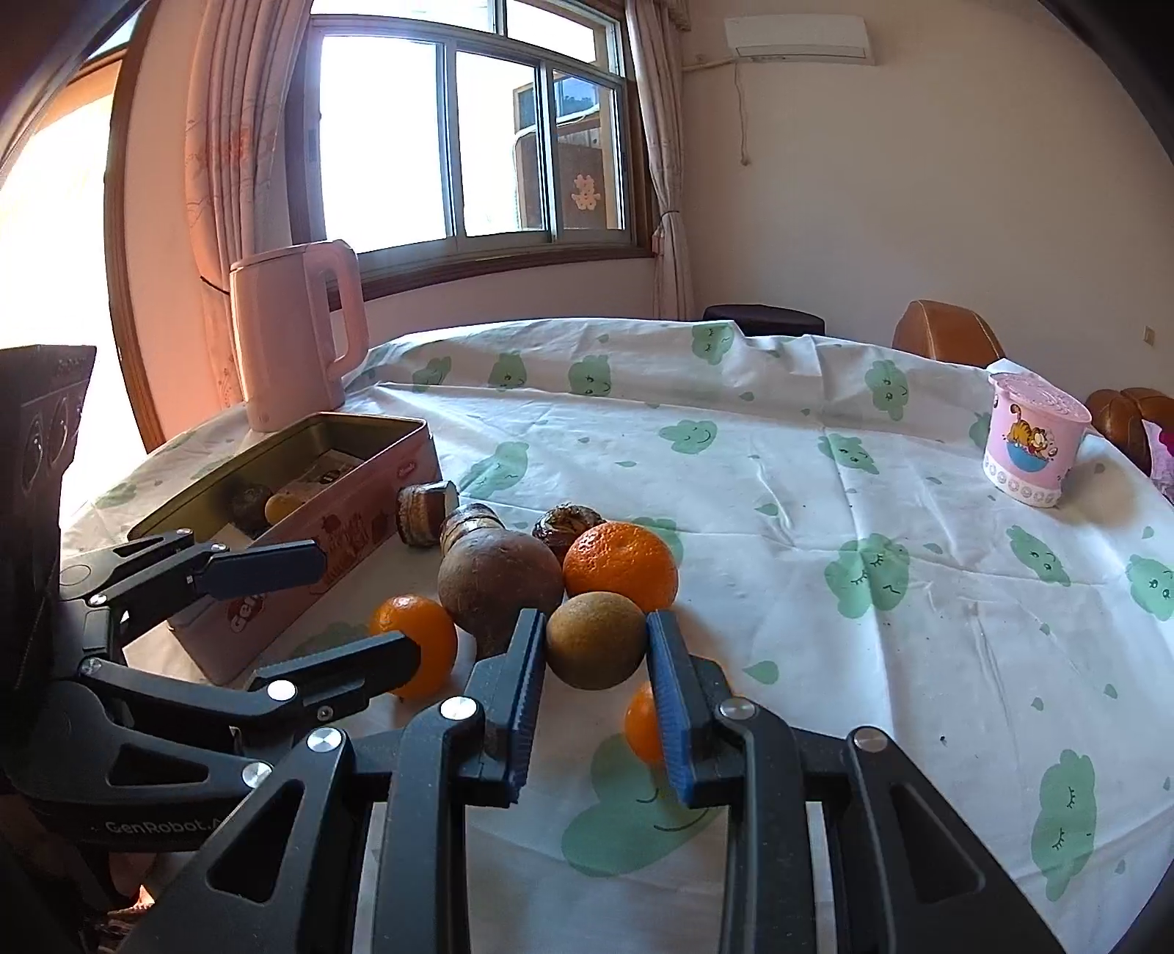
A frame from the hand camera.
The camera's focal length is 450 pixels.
[INFO] proximity winner the yellow-brown round fruit @ 596,637 vs the brown-green round fruit @ 495,574: the yellow-brown round fruit
